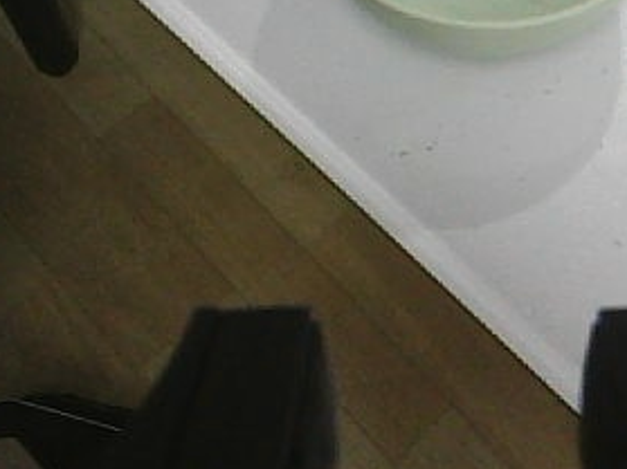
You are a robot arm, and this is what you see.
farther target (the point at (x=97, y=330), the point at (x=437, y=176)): The point at (x=97, y=330).
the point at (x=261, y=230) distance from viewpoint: 116.6 cm.
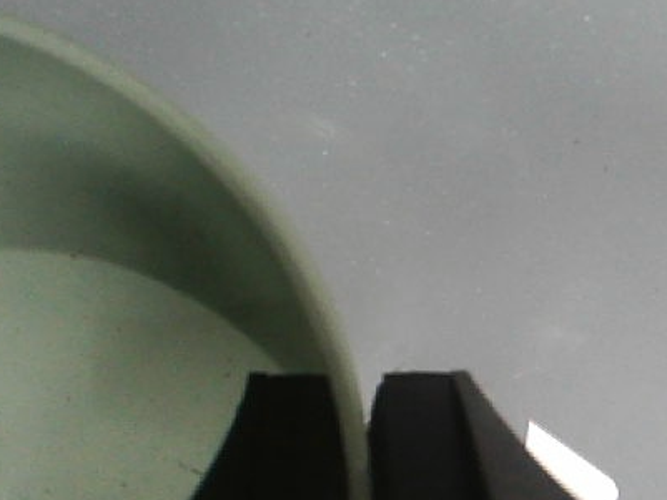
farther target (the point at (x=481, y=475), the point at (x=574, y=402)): The point at (x=574, y=402).
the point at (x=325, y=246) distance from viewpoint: 20.7 cm.
